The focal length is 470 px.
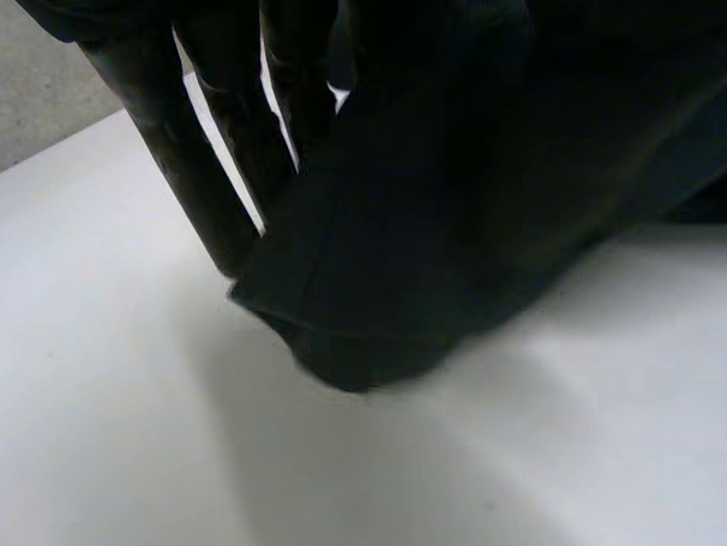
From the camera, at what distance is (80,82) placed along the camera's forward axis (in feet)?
1.65

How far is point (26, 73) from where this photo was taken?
1.557 feet

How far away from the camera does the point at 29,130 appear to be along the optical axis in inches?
19.43

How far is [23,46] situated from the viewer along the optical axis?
0.47 meters

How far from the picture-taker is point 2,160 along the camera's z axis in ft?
1.61

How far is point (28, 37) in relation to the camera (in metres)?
0.47

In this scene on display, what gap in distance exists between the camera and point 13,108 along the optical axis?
479mm

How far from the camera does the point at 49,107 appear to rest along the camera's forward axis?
496mm

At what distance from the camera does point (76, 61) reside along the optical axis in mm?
495

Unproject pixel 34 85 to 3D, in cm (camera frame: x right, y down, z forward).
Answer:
(-33.6, -19.1, 48.2)
